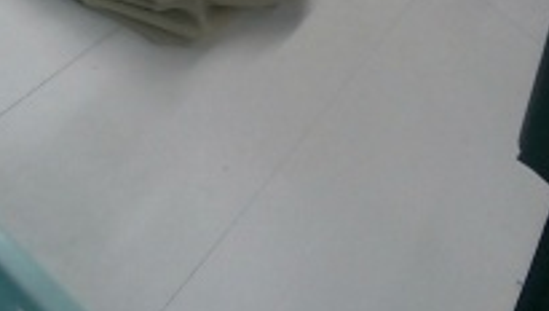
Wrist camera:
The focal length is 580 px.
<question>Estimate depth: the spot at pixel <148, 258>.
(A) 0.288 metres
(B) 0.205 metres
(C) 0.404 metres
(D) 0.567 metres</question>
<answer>(B) 0.205 metres</answer>
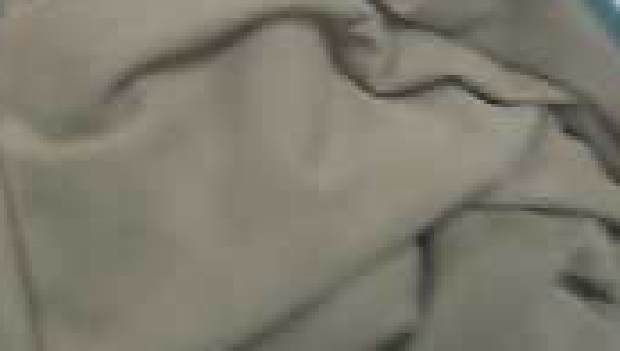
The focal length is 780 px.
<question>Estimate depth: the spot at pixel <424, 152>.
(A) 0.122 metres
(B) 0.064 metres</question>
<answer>(A) 0.122 metres</answer>
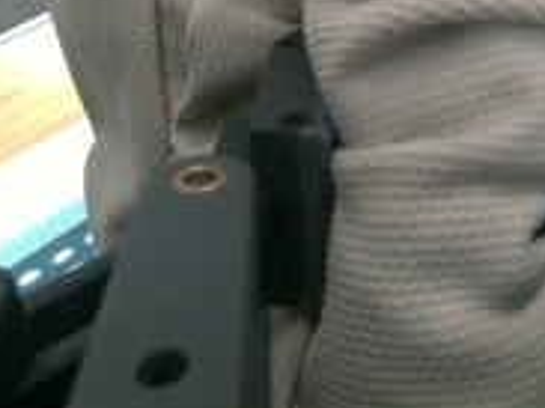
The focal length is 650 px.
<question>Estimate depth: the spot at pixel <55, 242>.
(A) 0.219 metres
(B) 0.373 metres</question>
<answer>(B) 0.373 metres</answer>
